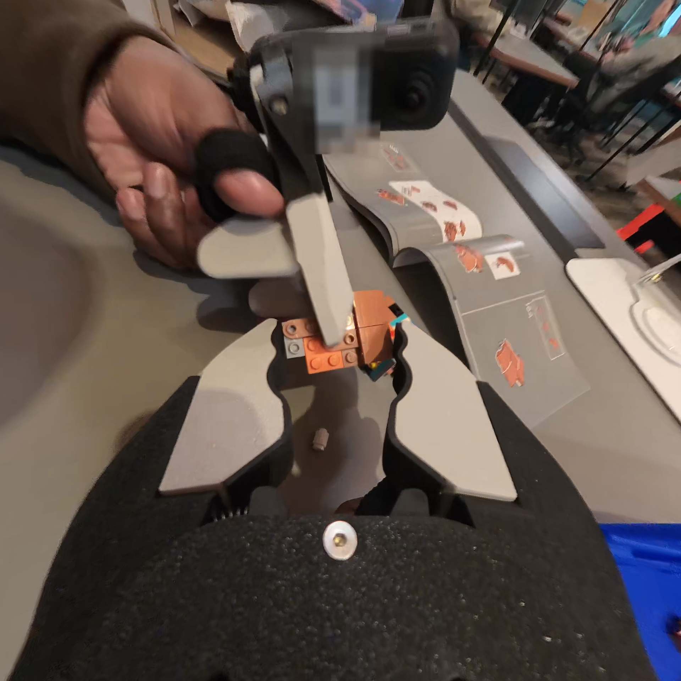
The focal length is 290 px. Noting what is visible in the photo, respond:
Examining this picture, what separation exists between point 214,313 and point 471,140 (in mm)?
495

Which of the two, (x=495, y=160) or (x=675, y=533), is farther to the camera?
(x=495, y=160)

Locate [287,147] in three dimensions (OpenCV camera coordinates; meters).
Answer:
(-0.020, -0.075, 0.111)

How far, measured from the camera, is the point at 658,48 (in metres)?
2.269

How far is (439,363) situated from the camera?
0.327 ft

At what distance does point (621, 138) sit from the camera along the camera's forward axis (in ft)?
13.519

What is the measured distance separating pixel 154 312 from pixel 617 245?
23.46 inches

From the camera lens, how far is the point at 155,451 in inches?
2.69

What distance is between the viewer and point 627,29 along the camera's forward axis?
3206mm

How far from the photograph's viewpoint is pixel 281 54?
0.121 metres

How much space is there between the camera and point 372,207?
0.864 feet

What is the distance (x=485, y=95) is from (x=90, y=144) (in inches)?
29.06

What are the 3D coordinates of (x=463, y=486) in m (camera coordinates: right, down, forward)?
(0.027, 0.032, 0.063)

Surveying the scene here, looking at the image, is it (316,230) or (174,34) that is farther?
(174,34)

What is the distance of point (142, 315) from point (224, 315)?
0.150 feet

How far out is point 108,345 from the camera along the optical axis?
157 mm

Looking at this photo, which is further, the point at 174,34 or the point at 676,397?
the point at 174,34

